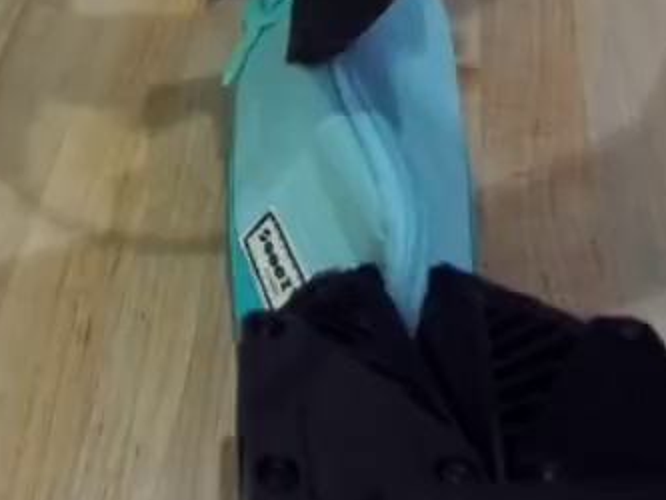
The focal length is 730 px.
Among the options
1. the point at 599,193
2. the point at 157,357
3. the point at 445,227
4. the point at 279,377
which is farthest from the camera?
the point at 599,193

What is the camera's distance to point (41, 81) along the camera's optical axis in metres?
0.325

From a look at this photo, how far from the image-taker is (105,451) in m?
0.245

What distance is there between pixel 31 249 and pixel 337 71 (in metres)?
0.149

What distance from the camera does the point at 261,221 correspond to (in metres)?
0.233

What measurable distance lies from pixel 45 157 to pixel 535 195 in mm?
209

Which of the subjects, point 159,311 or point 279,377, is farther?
point 159,311

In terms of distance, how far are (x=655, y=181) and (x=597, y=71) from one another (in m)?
0.062

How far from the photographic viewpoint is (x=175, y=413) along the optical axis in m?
0.254

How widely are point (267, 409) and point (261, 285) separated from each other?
10.8 cm

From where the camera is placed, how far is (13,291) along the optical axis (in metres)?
0.271

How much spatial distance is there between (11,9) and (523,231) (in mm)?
267

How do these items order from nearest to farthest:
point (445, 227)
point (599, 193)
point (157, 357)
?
1. point (445, 227)
2. point (157, 357)
3. point (599, 193)

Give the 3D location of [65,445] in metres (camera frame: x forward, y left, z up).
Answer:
(0.244, 0.093, -0.068)

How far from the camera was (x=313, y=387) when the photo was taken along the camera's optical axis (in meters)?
0.132

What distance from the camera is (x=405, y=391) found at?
0.135m

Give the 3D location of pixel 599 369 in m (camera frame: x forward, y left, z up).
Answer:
(0.139, -0.047, -0.021)

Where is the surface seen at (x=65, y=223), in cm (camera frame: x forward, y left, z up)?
(28.8, 11.0, 1.1)

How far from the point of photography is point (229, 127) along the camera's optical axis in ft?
1.050

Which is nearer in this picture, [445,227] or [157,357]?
[445,227]

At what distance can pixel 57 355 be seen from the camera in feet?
0.853

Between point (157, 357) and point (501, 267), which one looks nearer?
point (157, 357)

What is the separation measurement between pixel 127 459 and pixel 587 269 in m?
0.187
